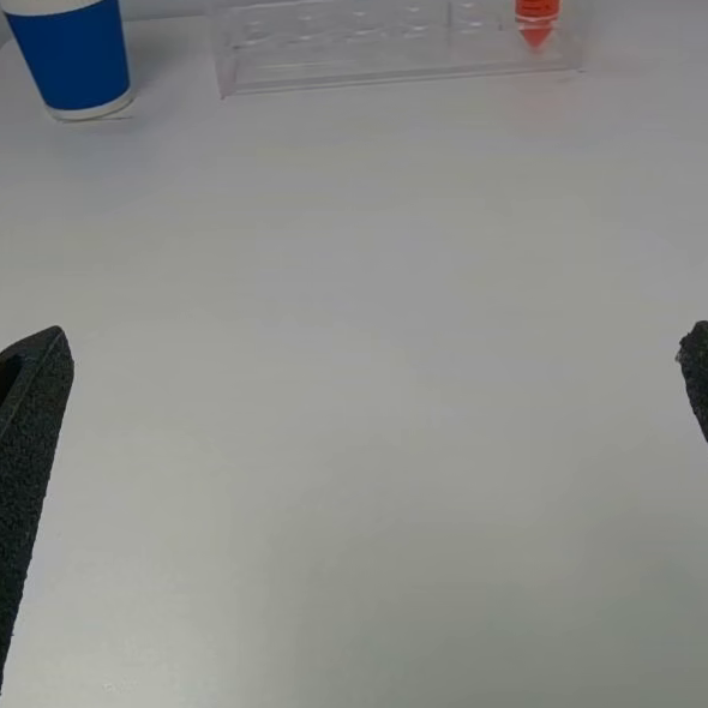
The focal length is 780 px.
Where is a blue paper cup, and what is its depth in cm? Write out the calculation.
Location: (63, 3)
Opposite edges: (17, 41), (121, 25)
Size in pixels = sqrt((121 - 17)^2 + (41 - 25)^2) = 105 px
Actual size: about 6.4 cm
Depth = focal length * actual size / size in pixels = 780 * 6.4 / 105 = 47.5 cm
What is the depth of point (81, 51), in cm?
47.7
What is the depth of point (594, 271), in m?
0.358
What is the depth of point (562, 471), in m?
0.277
